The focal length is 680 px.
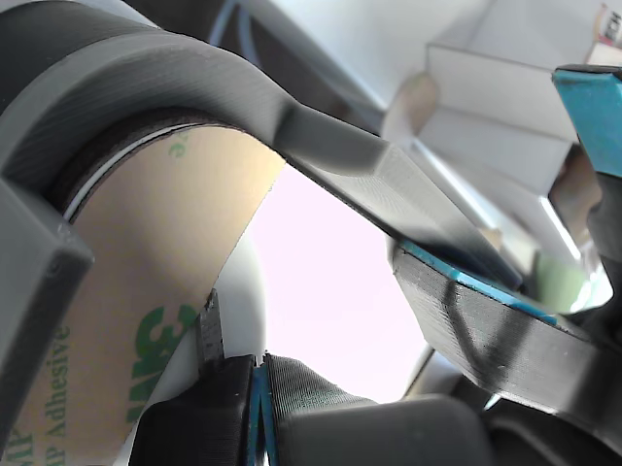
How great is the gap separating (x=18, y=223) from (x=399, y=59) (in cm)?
23.5

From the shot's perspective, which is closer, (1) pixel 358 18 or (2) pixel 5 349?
(2) pixel 5 349

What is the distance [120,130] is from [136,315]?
0.094 ft

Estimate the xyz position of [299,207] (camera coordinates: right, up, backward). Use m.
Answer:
(-0.004, 0.007, -0.118)

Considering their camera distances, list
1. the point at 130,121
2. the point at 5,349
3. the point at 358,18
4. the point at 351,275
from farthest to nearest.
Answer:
1. the point at 358,18
2. the point at 351,275
3. the point at 130,121
4. the point at 5,349

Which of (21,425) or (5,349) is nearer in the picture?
(5,349)

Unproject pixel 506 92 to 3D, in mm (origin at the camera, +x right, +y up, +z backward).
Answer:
(81, 68, -277)

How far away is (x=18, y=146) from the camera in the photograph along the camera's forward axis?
3.09 inches

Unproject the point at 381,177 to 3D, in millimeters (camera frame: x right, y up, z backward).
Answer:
(9, 11, -104)

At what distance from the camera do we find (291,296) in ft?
0.419

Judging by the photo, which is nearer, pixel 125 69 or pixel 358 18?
pixel 125 69

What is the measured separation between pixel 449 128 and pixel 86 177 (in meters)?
0.243

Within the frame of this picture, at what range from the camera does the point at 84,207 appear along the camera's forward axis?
8.2cm

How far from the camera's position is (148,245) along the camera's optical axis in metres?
0.094

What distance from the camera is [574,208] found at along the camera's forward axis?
323 mm

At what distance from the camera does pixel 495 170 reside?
0.946 feet

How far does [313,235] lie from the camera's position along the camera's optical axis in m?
0.124

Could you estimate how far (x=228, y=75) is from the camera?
0.100m

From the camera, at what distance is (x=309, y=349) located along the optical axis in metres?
0.141

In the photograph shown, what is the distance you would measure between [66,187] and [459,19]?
0.258 meters

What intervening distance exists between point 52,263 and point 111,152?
0.91 inches

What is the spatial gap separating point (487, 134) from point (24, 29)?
230 mm

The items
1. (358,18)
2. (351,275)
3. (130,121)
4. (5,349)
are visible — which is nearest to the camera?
(5,349)
